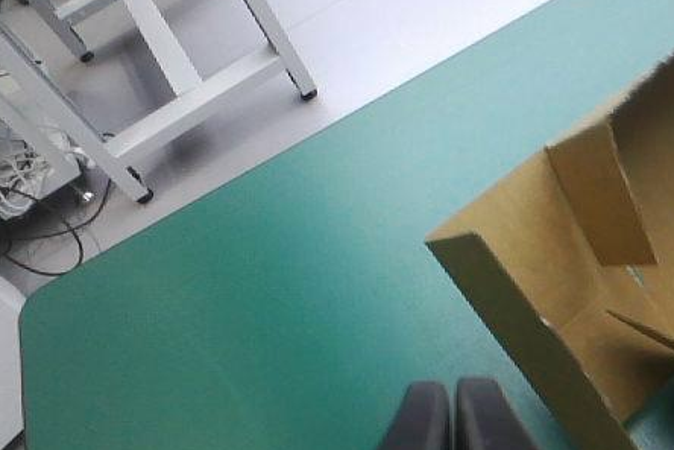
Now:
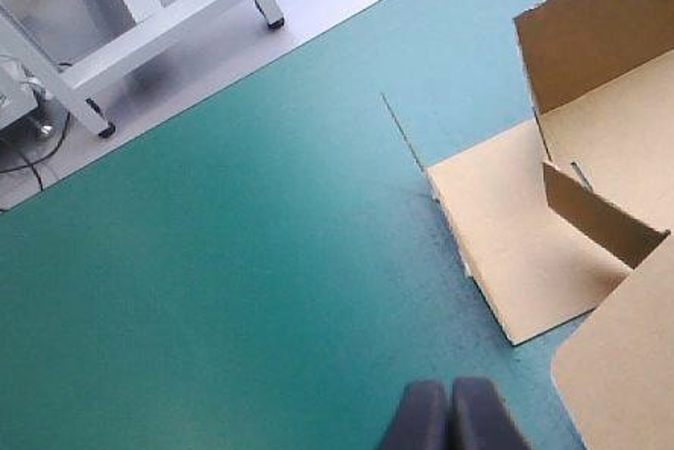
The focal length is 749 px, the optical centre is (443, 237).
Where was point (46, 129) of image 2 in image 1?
[87, 196]
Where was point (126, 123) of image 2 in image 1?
[164, 190]
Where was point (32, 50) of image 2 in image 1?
[78, 122]
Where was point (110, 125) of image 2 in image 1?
[148, 191]
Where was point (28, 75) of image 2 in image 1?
[72, 145]
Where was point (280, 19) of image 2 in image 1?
[312, 90]
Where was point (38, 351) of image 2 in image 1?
[88, 411]
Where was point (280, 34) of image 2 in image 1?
[312, 104]
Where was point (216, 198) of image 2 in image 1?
[257, 264]
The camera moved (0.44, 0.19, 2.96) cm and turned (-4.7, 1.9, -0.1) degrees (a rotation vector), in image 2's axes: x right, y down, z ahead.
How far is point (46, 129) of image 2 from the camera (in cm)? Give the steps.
In image 1: (87, 196)
Lens distortion: small
Without the rotation = (87, 196) rotated by (4.7, -1.9, 0.1) degrees = (53, 132)
Parallax in x = 53 - 46 = 7 px, too small to triangulate
Depth ~ 225.0 cm
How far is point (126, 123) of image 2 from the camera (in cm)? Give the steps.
In image 1: (164, 190)
Lens distortion: small
Without the rotation = (164, 190) rotated by (4.7, -1.9, 0.1) degrees = (133, 126)
Parallax in x = 133 - 126 = 7 px, too small to triangulate
Depth ~ 217.3 cm
